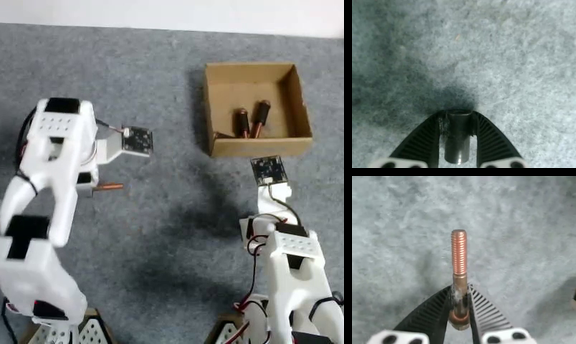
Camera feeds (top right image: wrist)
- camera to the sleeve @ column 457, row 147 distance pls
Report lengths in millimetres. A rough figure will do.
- about 102 mm
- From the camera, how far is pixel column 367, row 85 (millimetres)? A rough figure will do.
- about 107 mm
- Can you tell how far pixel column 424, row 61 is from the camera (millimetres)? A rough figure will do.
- about 104 mm
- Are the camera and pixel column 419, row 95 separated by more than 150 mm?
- no
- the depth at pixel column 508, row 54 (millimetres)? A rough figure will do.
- about 106 mm
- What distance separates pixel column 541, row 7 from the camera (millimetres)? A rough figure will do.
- about 104 mm
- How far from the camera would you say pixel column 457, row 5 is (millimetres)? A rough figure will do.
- about 101 mm
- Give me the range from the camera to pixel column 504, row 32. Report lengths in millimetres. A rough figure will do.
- about 104 mm
